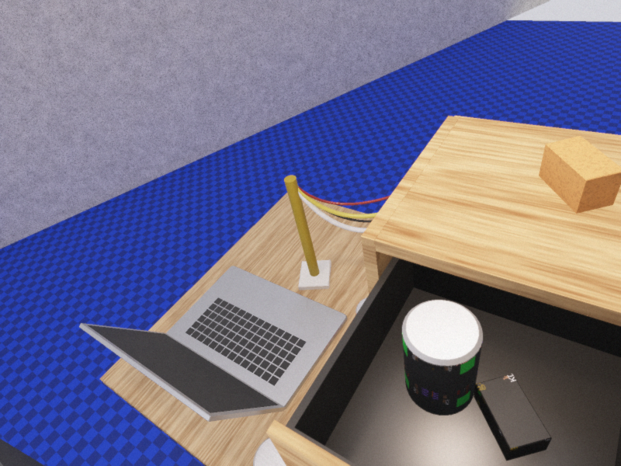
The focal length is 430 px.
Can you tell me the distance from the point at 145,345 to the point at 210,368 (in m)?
0.133

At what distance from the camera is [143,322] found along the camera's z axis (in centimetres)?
227.1

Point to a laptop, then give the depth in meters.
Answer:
(232,347), 0.913 meters

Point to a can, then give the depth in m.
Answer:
[441, 356], 0.386 m

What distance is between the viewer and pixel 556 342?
490 mm

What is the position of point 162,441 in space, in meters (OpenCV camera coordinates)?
(-0.615, 0.866, 1.773)

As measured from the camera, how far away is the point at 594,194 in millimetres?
431

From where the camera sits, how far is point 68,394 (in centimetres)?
202.7

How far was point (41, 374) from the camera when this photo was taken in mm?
2140

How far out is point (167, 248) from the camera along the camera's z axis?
2690mm

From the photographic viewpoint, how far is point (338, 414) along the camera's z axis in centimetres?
46.3

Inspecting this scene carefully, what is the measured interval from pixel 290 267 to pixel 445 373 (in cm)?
70.4

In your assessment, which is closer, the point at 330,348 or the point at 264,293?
the point at 330,348

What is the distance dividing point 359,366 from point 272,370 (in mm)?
416

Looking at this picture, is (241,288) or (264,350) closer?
(264,350)

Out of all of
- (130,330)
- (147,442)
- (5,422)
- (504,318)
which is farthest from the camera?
(5,422)

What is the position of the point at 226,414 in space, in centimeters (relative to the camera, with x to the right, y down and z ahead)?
(-12.7, 27.4, 64.5)

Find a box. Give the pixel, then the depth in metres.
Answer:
[580,174], 0.424 metres

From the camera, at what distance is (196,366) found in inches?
32.35

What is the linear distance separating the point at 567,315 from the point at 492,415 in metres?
0.144
